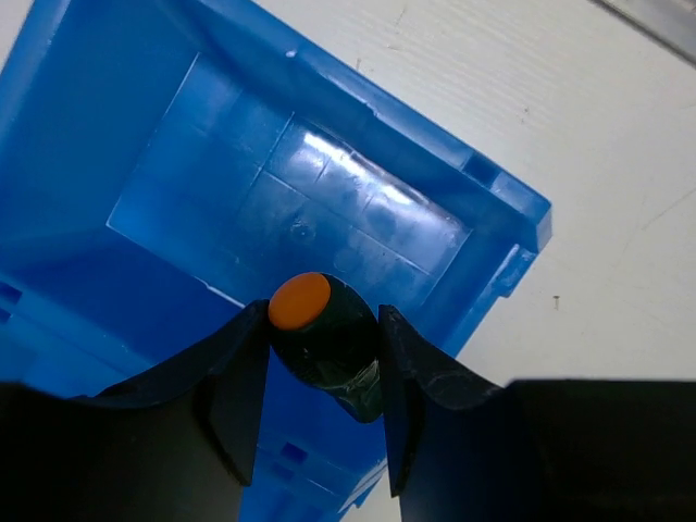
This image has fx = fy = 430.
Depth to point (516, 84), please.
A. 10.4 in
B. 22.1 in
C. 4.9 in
A
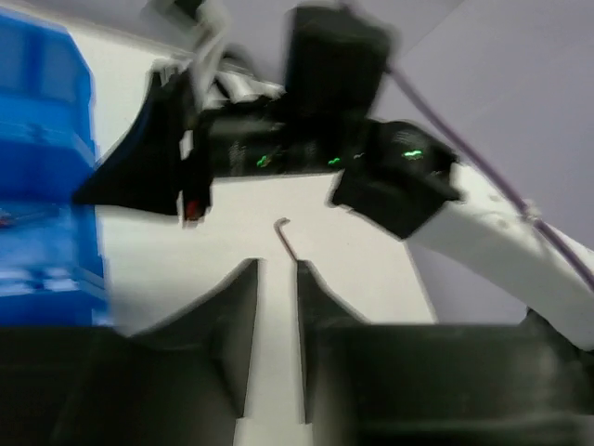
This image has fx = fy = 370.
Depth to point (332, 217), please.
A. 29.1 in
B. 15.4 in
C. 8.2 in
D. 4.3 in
A
